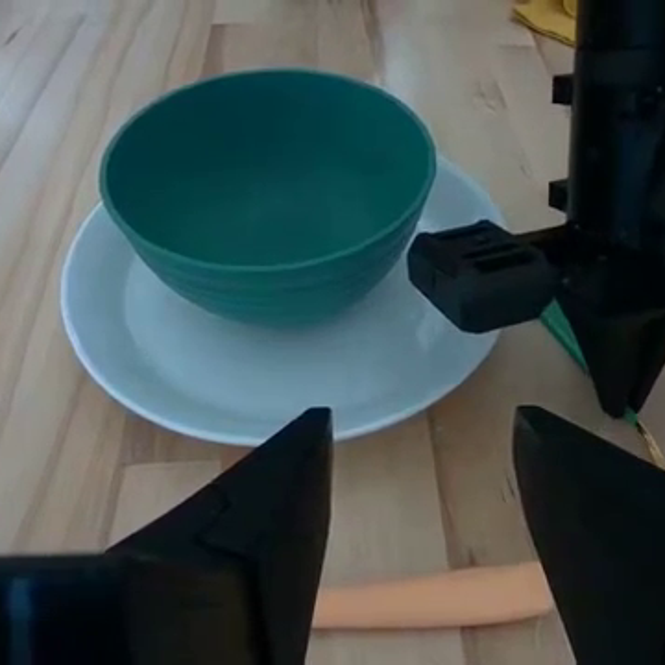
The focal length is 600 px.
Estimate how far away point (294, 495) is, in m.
0.073
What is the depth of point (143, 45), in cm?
50.0
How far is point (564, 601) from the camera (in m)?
0.088
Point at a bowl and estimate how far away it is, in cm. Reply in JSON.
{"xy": [270, 167], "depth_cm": 32.8}
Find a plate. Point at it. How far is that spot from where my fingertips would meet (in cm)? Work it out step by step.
Where the fingertips would meet: pixel (431, 444), depth ≈ 11.0 cm
Plate: pixel (217, 377), depth ≈ 28.1 cm
Ahead = object depth − fingertip depth = 28.1 − 11.0 = 17.1 cm
Right of the fingertips ≈ -8.5 cm
Down from the fingertips ≈ -0.1 cm
Straight-line distance = √(ahead² + right² + down²) = √(17.1² + (-8.5)² + (-0.1)²) = 19.1 cm
